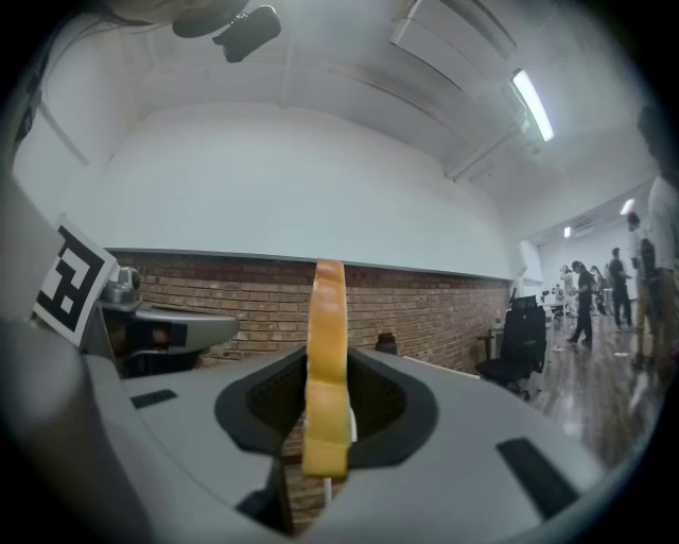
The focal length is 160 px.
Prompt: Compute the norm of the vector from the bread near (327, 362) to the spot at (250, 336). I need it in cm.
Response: About 93.3 cm

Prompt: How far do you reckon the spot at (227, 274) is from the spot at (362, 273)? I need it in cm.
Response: About 88.3 cm

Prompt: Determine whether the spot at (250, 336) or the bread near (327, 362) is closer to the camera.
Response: The bread near (327, 362)

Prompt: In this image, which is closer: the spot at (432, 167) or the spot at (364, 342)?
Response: The spot at (364, 342)

